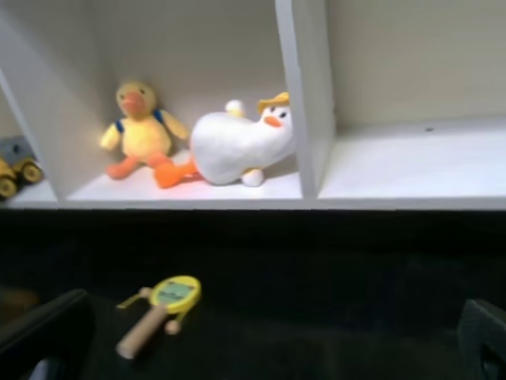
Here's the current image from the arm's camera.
<question>The yellow duck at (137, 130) and the white goose plush: which one is farther from the gripper's fingertips?
A. the yellow duck B. the white goose plush</question>
<answer>A</answer>
<question>On which side of the gripper's jaws does the wooden handle appear in the photo, left or right?
A. right B. left</question>
<answer>B</answer>
<question>In camera depth, does carrying the yellow duck to the wooden handle take it farther from the lens or closer to the lens?
A. closer B. farther</question>
<answer>A</answer>
<question>Where is the white goose plush vertically in the frame compared to the wooden handle, up or down?
A. down B. up</question>
<answer>B</answer>
